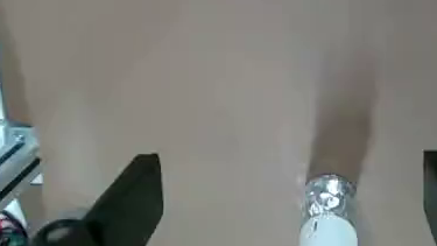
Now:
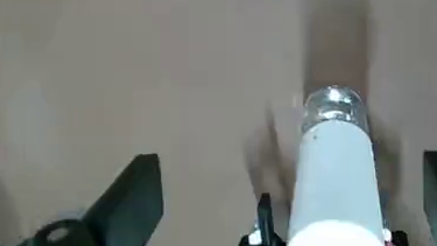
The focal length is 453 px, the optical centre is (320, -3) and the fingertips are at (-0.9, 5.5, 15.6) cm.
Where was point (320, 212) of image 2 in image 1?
out of view
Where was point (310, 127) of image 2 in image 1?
[310, 217]
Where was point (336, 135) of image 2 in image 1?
[330, 232]
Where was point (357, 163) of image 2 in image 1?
out of view
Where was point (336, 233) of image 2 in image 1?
out of view
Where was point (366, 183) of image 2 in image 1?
out of view
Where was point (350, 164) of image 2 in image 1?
out of view
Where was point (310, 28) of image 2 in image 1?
[318, 112]
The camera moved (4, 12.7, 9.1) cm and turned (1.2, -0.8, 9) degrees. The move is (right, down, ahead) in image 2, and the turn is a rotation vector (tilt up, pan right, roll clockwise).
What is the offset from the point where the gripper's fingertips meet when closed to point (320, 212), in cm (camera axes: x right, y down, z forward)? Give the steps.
In image 1: out of view, so can't triangulate
Estimated depth ≈ 25.2 cm
Right of the camera = (x - centre x) · depth / focal length = (320 - 320) · 25.2 / 453 = 0.0 cm
Down from the camera = (y - centre y) · depth / focal length = (212 - (-3)) · 25.2 / 453 = 12.0 cm
Offset = (right, down, depth) - fingertips = (0.0, 12.0, 25.2) - (-0.9, 5.5, 15.6) = (0.9, 6.5, 9.6) cm
Is that point where the fingertips would close? no
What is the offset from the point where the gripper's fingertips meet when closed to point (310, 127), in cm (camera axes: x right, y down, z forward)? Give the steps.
In image 1: (310, 217)
Lens distortion: small
Corrected for the turn = (310, 217) rotated by (-1.2, 0.8, -9) degrees = (352, 227)
Shift in y = 227 - 127 = 100 px
Pixels from centre = 227 - (-3) = 230 px
Depth = (focal length · move down - pixels from centre · move ahead) / shift = (453 · 12.7 - 230 · 9.1) / 100 = (5753.1 - 2093) / 100 = 3660.1 / 100 = 36.6 cm
Right of the camera = (x - centre x) · depth / focal length = (310 - 320) · 36.6 / 453 = -0.8 cm
Down from the camera = (y - centre y) · depth / focal length = (127 - (-3)) · 36.6 / 453 = 10.5 cm
Offset = (right, down, depth) - fingertips = (-0.8, 10.5, 36.6) - (-0.9, 5.5, 15.6) = (0.1, 5.0, 21.0) cm
Is that point where the fingertips would close? no
